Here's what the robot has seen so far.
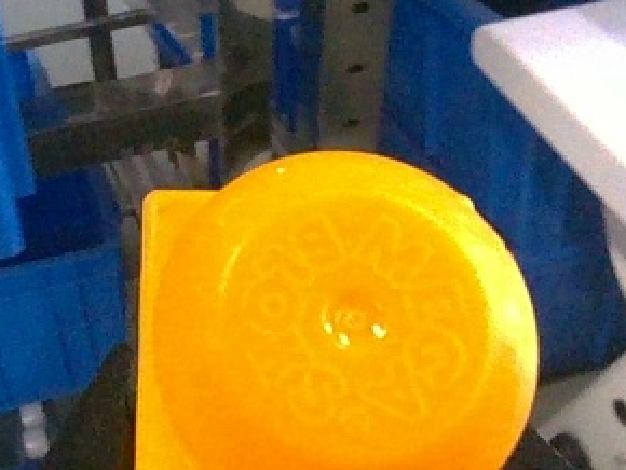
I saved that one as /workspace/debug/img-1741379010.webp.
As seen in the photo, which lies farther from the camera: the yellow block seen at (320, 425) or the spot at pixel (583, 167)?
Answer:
The spot at pixel (583, 167).
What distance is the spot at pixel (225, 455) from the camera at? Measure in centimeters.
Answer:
7 centimetres.
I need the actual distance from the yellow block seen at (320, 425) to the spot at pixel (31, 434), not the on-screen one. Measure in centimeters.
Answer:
86 centimetres.
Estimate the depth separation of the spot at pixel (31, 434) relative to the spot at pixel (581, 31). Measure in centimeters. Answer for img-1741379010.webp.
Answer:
36 centimetres.
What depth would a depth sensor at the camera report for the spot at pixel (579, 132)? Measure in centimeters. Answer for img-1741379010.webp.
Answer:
44 centimetres.
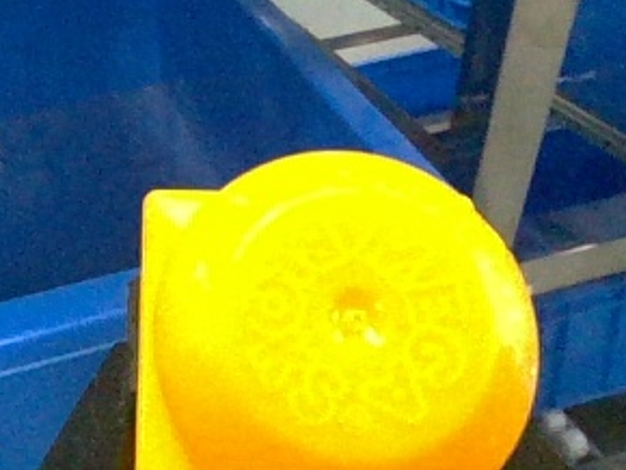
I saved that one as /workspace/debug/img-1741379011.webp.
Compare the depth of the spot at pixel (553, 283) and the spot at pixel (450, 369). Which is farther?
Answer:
The spot at pixel (553, 283).
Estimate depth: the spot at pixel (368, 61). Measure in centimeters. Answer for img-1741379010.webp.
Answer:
62 centimetres.
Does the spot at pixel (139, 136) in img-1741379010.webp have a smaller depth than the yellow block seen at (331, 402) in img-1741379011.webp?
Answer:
No.
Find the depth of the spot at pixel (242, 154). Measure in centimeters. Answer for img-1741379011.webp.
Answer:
58 centimetres.
